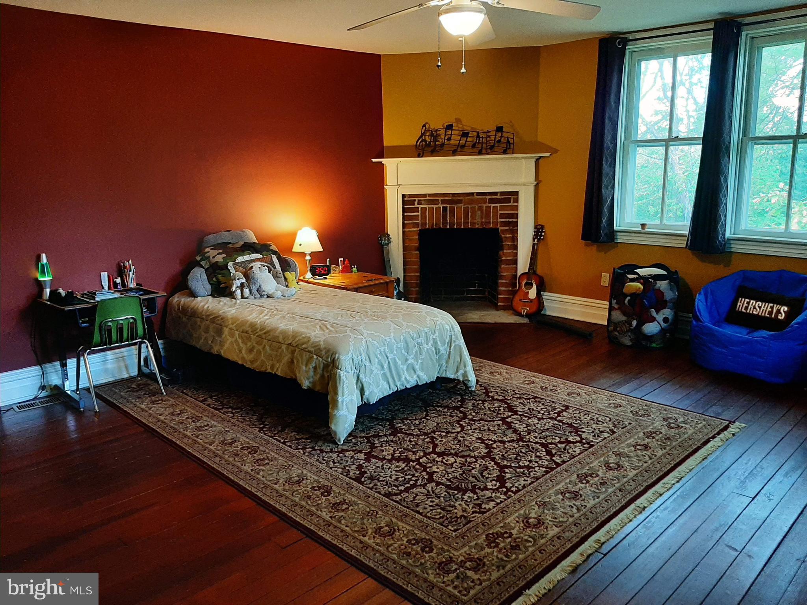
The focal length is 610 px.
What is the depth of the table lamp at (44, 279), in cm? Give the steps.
Opposite edges: (39, 255), (49, 295)
True size ≈ 27.0 cm
Size in the image = √((49 − 39)² + (295 − 255)²) = 41 px
Depth = focal length × true size ÷ size in the image = 610 × 27.0 ÷ 41 = 401.7 cm
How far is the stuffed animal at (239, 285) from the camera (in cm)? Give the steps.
Opposite edges: (235, 272), (242, 299)
True size ≈ 20.3 cm
Size in the image = √((242 − 235)² + (299 − 272)²) = 28 px
Depth = focal length × true size ÷ size in the image = 610 × 20.3 ÷ 28 = 442.2 cm
